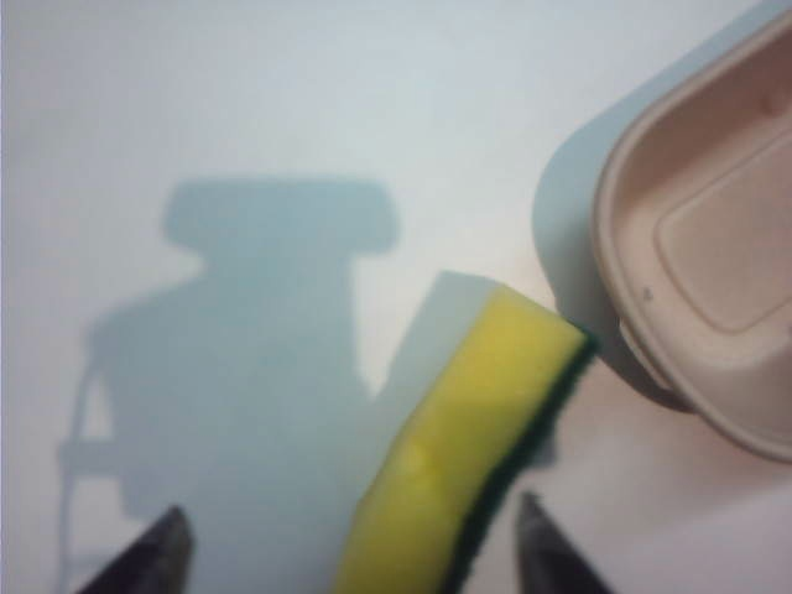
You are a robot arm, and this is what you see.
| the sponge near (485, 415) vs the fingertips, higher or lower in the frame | higher |
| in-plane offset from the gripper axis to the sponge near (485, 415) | right: 1.3 inches and down: 1.3 inches |
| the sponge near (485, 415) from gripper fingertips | 3.2 inches |
